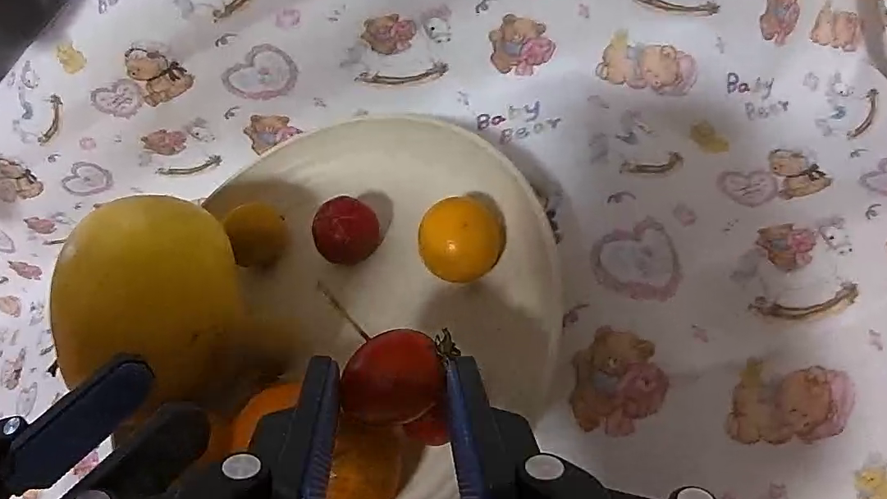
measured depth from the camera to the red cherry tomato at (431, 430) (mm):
130
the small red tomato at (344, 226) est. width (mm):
27
